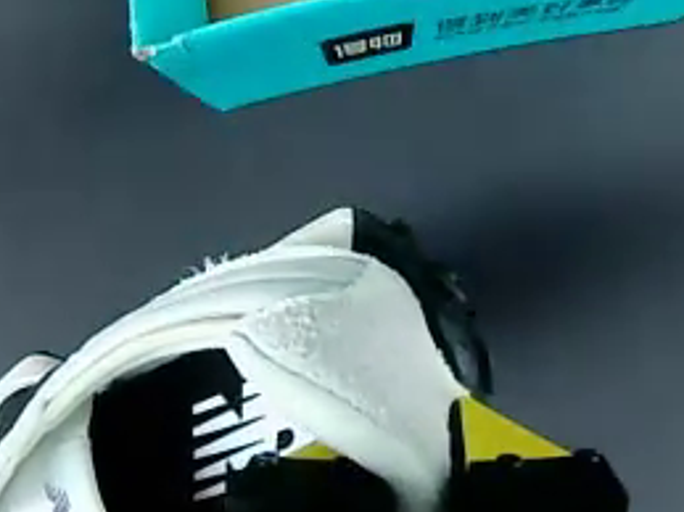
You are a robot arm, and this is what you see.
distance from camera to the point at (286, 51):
31.2 cm
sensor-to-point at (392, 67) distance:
39.6 cm
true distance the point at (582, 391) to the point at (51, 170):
48.4 cm
